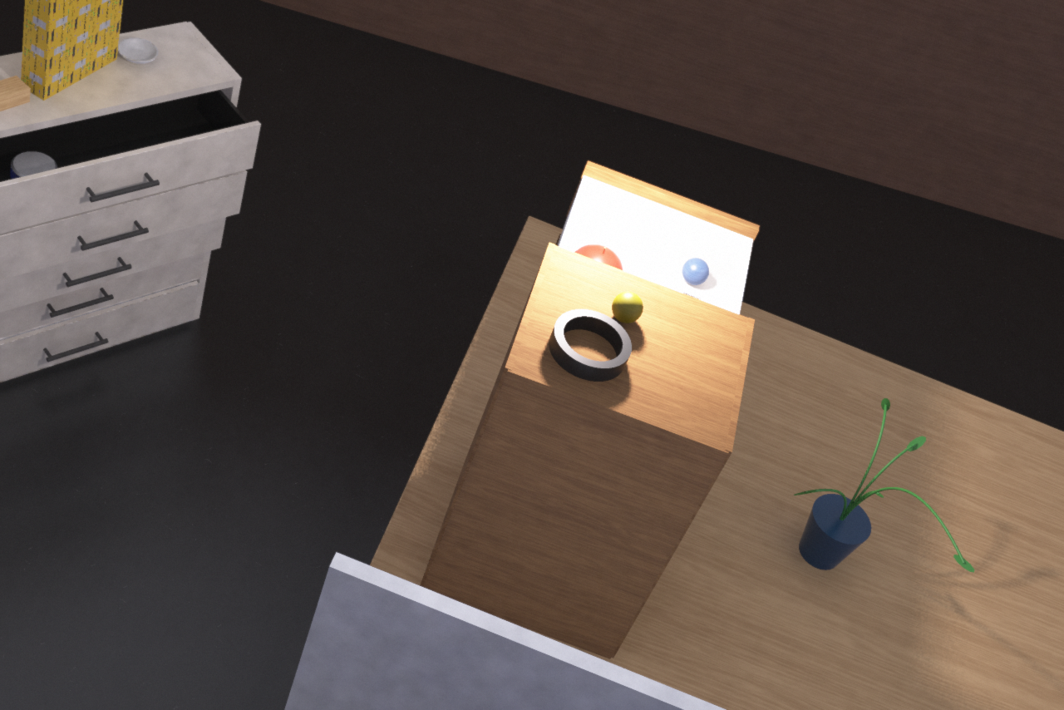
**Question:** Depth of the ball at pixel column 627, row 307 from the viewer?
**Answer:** 6.1 feet

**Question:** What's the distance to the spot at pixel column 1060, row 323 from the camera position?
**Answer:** 14.9 feet

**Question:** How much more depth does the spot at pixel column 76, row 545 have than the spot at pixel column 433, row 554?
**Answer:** 3.3 feet

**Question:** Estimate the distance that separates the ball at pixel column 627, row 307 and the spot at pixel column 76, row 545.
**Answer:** 5.3 feet

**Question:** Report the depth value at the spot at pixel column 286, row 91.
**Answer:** 14.0 feet

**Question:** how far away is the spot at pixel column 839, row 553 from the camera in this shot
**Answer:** 7.4 feet

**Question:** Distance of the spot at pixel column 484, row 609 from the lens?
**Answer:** 6.8 feet

